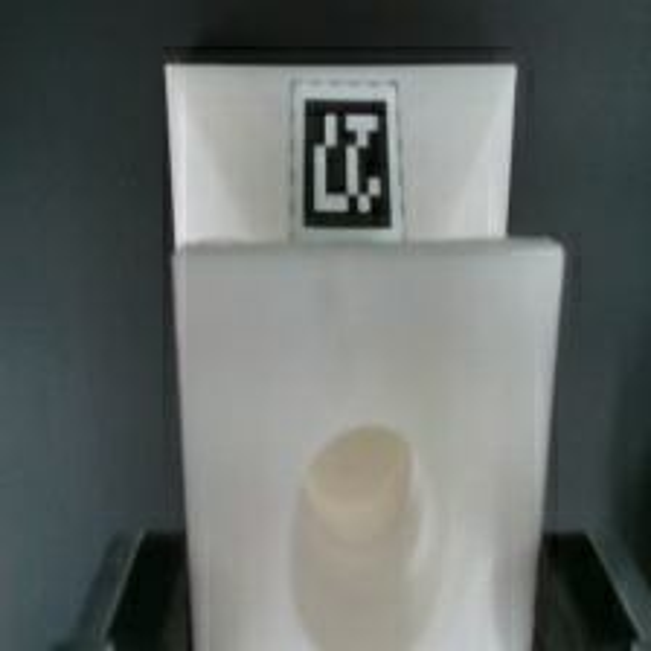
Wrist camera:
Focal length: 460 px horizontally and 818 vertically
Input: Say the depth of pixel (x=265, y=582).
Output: 66 mm
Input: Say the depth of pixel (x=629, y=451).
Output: 145 mm
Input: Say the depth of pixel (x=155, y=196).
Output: 126 mm
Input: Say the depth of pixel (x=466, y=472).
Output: 65 mm
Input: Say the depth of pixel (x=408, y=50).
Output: 123 mm
